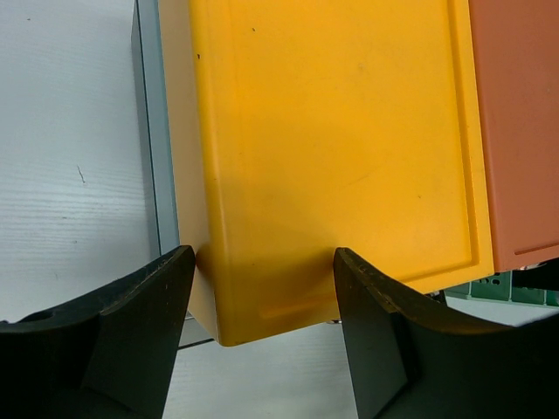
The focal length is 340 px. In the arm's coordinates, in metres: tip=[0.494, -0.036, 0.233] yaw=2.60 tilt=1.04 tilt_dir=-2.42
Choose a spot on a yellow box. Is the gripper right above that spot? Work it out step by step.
Yellow box: at (325, 117)
Going straight down, the gripper lands at: (263, 254)
Gap right in the picture ~ 0.020 m
Gap up in the picture ~ 0.059 m
Picture right, in the arm's axes = (cos(yaw), sin(yaw)) = (cos(2.60), sin(2.60)) = (-0.857, 0.516)
Picture up, in the arm's axes = (-sin(yaw), cos(yaw)) = (-0.516, -0.857)
Move = gap right * picture right + gap up * picture up = 0.020 * (-0.857, 0.516) + 0.059 * (-0.516, -0.857) = (-0.048, -0.040) m
Goal = tip + move = (0.494, -0.036) + (-0.048, -0.040) = (0.446, -0.076) m
Length of the move = sqrt((-0.048)**2 + (-0.040)**2) = 0.062 m
Lined up (within 0.02 m)? 0.062 >= 0.02, so no
